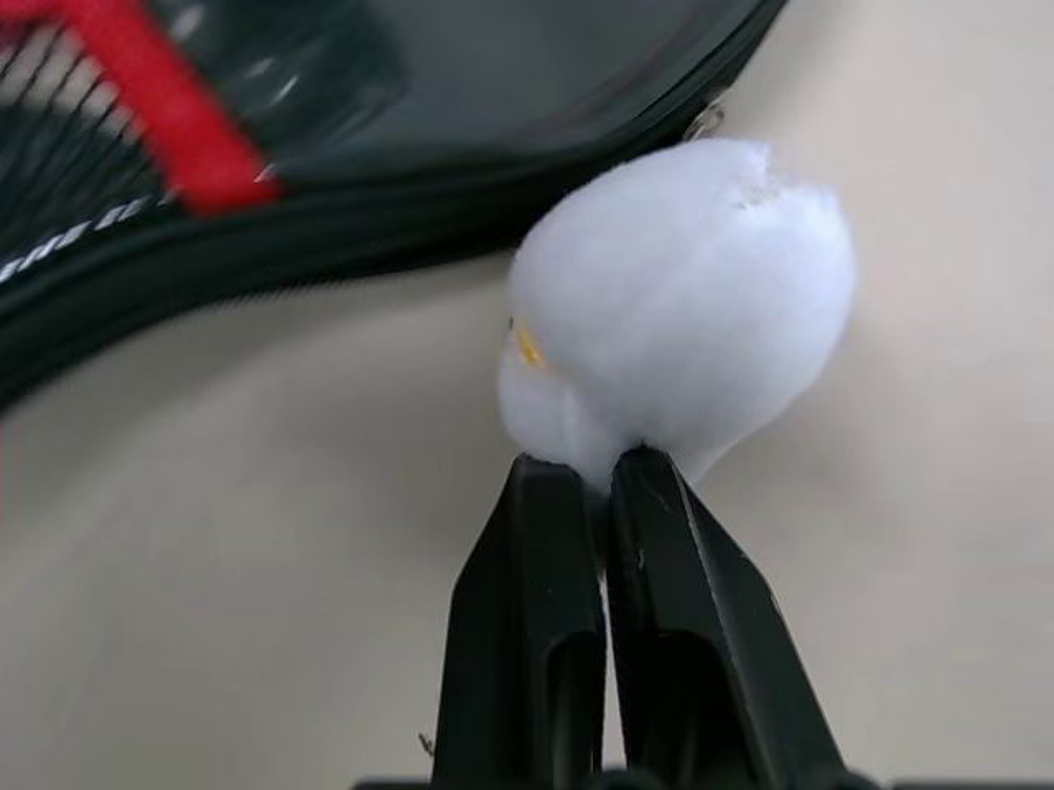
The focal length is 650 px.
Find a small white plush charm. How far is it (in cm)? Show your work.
Pixel: (682, 292)
Opposite edges: (511, 436), (819, 187)
Apparent size = √((819 - 511)² + (436 - 187)²) = 396 px
Physical size ≈ 4.7 cm
Depth = focal length × physical size / apparent size = 650 × 4.7 / 396 = 7.7 cm
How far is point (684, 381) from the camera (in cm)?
7.4
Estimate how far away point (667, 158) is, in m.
0.077
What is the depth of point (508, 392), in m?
0.085
